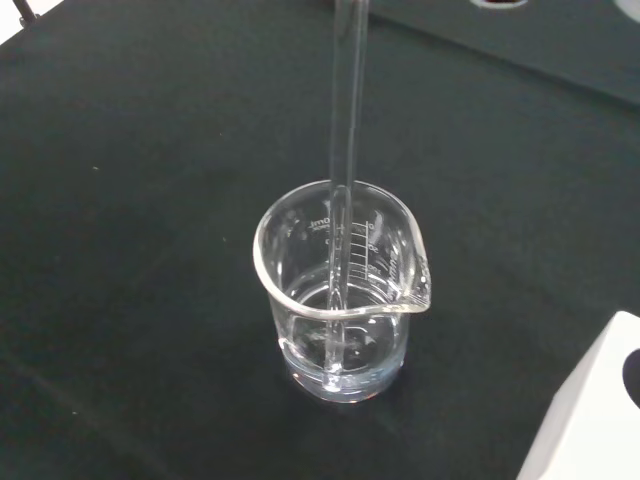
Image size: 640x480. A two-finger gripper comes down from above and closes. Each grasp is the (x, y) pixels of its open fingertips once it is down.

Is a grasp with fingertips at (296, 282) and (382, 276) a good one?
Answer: No

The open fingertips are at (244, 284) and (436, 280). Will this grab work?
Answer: Yes

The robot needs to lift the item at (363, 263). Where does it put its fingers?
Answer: [[237, 279], [442, 277]]

